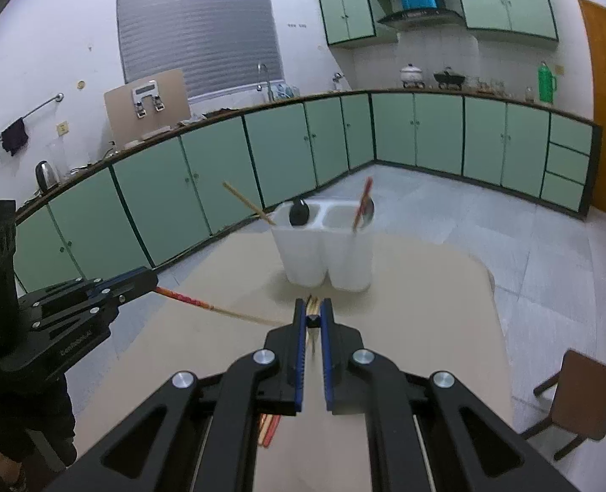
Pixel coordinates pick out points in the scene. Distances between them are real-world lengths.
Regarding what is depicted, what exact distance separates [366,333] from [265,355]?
0.28m

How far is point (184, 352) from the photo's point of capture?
34.6cm

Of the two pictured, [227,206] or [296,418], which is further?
[227,206]

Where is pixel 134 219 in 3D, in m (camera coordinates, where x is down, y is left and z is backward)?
(-0.146, 0.967, -1.255)

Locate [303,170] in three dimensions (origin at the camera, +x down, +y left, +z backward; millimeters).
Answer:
(-569, -3, -1914)

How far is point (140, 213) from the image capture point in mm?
1273

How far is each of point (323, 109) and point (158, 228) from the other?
4.819ft

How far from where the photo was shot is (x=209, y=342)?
1.179ft

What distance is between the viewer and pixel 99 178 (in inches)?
41.00

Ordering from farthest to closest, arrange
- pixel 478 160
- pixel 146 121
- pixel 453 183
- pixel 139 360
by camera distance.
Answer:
pixel 453 183 > pixel 478 160 > pixel 146 121 > pixel 139 360

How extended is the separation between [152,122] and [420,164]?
218.8cm

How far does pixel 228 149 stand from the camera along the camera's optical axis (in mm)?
1500

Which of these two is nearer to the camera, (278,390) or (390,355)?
(278,390)

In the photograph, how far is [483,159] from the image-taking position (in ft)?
5.31

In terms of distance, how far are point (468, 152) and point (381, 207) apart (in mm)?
943

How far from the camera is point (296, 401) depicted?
64 millimetres

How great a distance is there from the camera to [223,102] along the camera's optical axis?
183.1 centimetres
